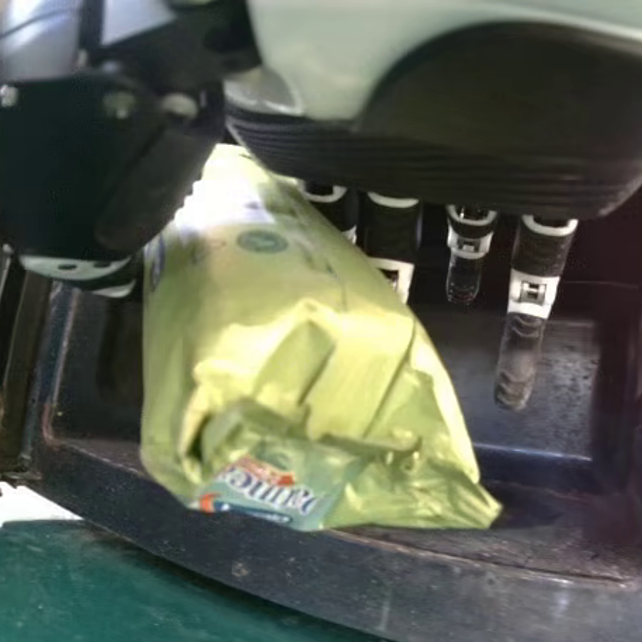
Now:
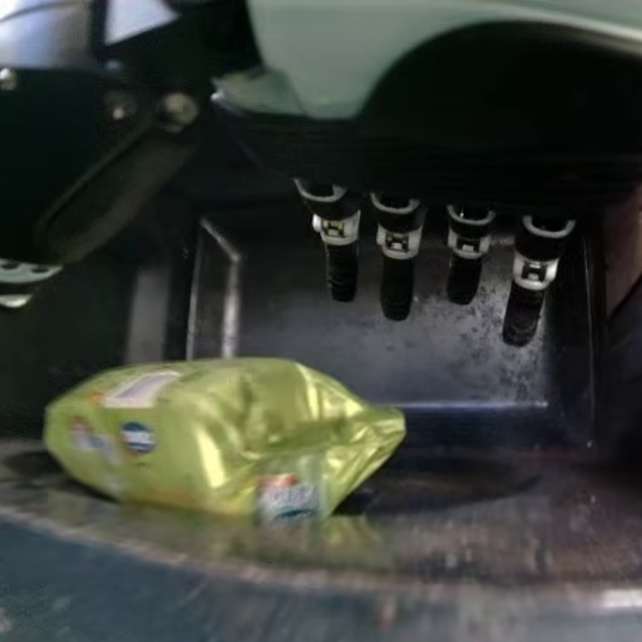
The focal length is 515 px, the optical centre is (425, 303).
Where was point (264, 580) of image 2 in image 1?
[406, 552]
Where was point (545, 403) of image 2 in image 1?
[587, 458]
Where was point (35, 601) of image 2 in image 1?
[267, 560]
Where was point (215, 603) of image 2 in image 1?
[380, 562]
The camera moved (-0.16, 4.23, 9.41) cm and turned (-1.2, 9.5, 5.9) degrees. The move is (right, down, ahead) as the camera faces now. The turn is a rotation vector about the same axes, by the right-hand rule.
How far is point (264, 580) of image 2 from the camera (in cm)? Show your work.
Match in image 1: (406, 552)
Lens distortion: too large to triangulate
Depth ~ 6.4 cm
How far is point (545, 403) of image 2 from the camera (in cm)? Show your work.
Match in image 1: (587, 458)
Lens distortion: too large to triangulate
Depth ~ 32.5 cm
